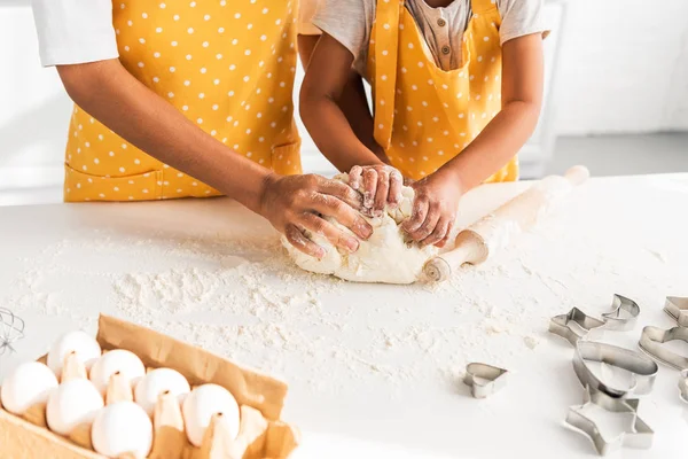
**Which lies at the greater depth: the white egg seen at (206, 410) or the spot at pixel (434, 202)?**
the spot at pixel (434, 202)

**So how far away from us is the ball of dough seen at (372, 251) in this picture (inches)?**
51.7 in

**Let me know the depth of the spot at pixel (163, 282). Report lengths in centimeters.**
129.0 cm

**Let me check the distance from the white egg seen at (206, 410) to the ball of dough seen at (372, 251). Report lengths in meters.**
0.393 m

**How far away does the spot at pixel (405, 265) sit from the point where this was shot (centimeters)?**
131.1 cm

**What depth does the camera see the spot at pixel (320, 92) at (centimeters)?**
153.5 cm

